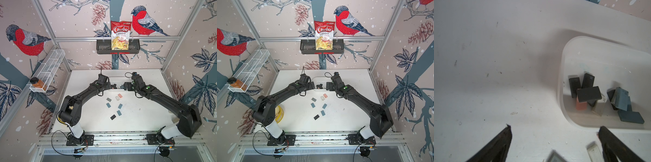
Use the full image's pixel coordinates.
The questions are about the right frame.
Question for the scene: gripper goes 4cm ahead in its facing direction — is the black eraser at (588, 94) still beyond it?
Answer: yes
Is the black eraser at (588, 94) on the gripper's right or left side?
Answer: right
